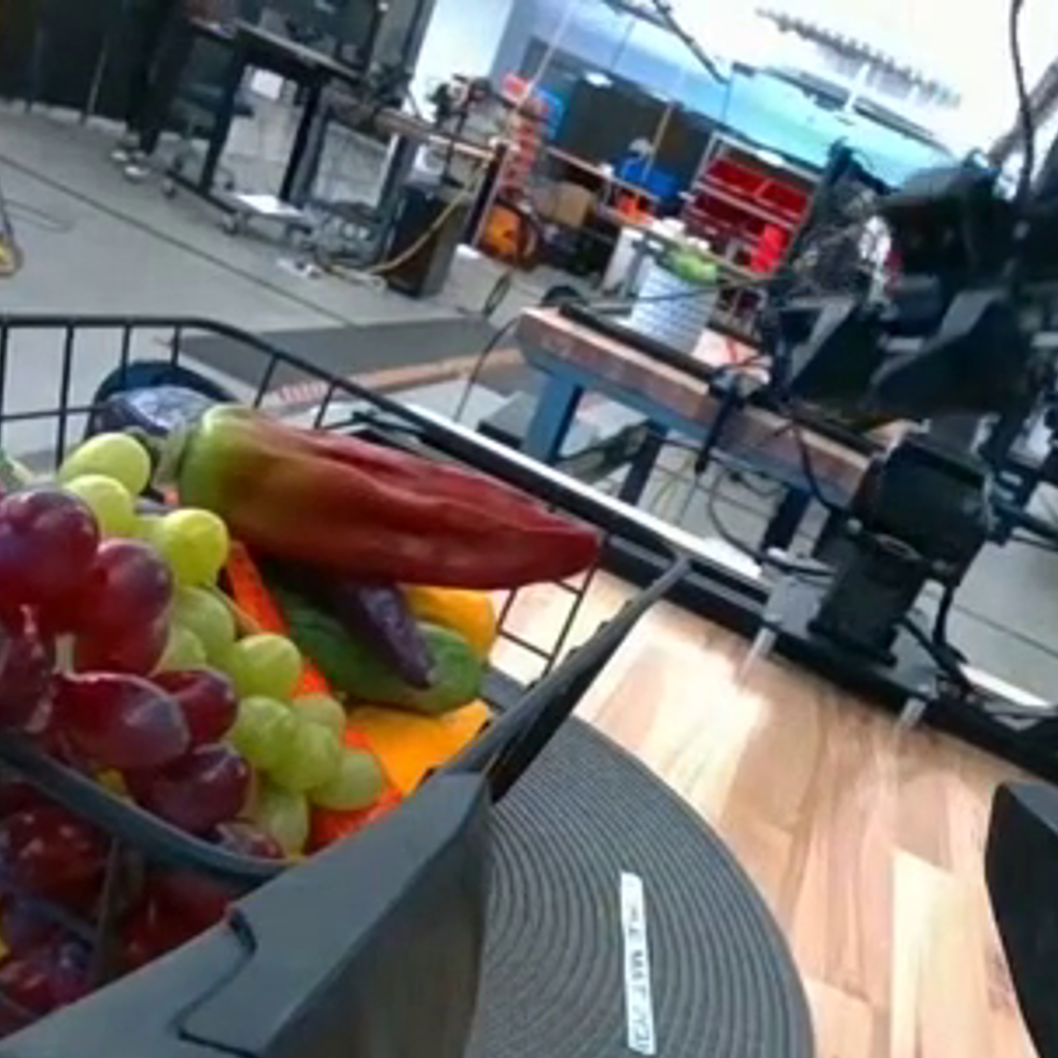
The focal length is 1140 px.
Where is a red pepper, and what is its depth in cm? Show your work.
Position in the image: (392, 508)
Edges: (178, 466), (584, 572)
Size in the image = sqrt((584 - 178)**2 + (572 - 466)**2) = 420 px
True size ~ 12.6 cm
Distance = focal length * true size / size in the image = 1140 * 12.6 / 420 = 34.2 cm
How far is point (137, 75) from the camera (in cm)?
421.5
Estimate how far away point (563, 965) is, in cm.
37.8
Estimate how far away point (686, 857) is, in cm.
47.3
